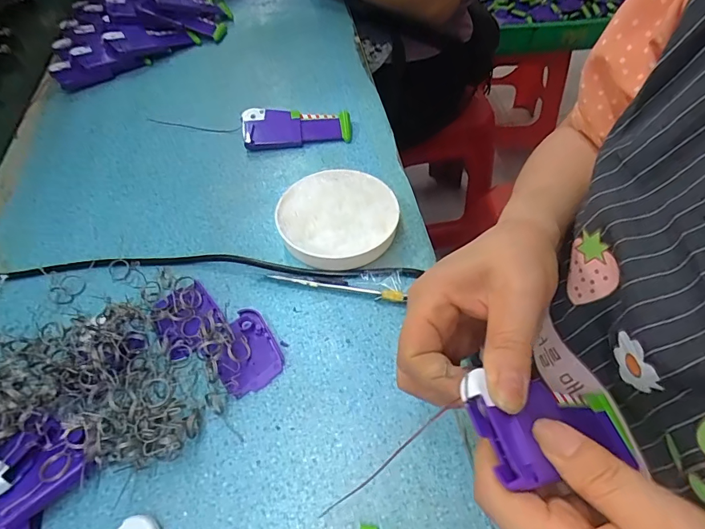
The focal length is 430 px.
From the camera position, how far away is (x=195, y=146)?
480mm

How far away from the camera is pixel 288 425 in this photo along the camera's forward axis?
0.988 ft

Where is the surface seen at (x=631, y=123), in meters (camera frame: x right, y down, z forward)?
(0.167, -0.085, 0.257)

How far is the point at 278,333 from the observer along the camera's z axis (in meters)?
0.344

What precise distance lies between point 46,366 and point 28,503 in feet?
0.294

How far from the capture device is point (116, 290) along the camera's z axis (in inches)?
14.74

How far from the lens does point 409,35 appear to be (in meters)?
0.713

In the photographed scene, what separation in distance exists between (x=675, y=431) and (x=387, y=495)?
0.534 feet

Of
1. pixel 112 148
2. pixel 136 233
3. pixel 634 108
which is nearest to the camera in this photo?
pixel 634 108

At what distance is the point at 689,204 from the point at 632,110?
0.077m

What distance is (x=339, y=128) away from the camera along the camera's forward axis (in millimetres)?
484

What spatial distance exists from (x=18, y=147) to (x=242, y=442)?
17.15 inches

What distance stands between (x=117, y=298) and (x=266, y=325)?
136 mm

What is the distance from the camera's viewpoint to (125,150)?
0.480m

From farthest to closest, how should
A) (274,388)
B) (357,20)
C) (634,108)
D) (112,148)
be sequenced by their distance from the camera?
(357,20), (112,148), (274,388), (634,108)

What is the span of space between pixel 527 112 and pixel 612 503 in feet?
5.577

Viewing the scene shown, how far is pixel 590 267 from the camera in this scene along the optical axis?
0.253 metres

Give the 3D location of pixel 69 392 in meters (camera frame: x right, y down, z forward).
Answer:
(-0.195, 0.088, 0.295)

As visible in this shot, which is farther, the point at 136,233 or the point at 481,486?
the point at 136,233

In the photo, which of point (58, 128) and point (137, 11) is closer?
point (58, 128)

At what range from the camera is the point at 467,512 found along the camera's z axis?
0.868 feet

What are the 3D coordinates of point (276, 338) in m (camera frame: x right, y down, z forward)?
(-0.061, 0.059, 0.341)

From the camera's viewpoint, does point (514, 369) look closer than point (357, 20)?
Yes
